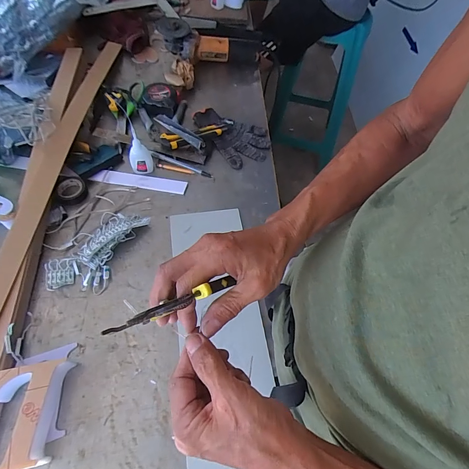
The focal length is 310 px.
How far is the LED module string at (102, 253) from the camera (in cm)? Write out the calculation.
Edge pixels: (49, 291), (150, 218)
Physical size ≈ 22.0 cm
Size in the image = √((150 - 49)² + (291 - 218)²) = 125 px
Distance = focal length · physical size / size in the image = 310 · 22.0 / 125 = 54.6 cm
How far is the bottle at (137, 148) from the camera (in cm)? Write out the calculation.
Edge pixels: (119, 103), (139, 174)
Physical size ≈ 14.6 cm
Size in the image = √((139 - 119)² + (174 - 103)²) = 74 px
Distance = focal length · physical size / size in the image = 310 · 14.6 / 74 = 61.2 cm
